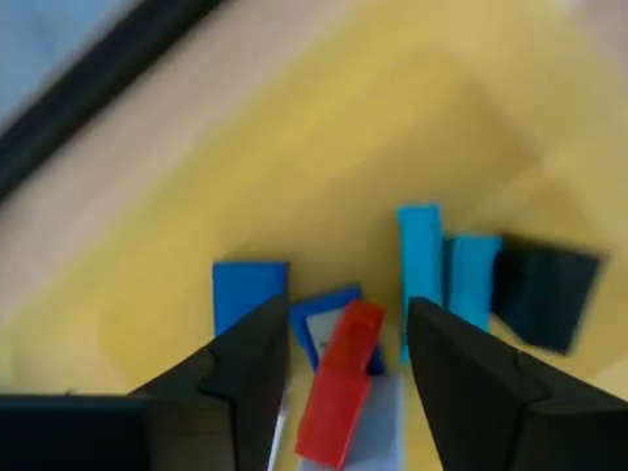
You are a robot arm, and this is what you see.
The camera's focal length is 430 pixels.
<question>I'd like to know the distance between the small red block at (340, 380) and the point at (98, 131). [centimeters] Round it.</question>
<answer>18 cm</answer>
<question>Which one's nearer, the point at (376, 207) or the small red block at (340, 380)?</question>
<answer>the small red block at (340, 380)</answer>
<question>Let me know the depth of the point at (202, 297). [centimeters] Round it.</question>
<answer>22 cm</answer>
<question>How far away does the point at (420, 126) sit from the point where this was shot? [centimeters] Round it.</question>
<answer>19 cm</answer>
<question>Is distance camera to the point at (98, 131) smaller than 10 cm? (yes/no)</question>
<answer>no</answer>
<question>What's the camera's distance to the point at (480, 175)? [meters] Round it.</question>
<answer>0.19 m</answer>
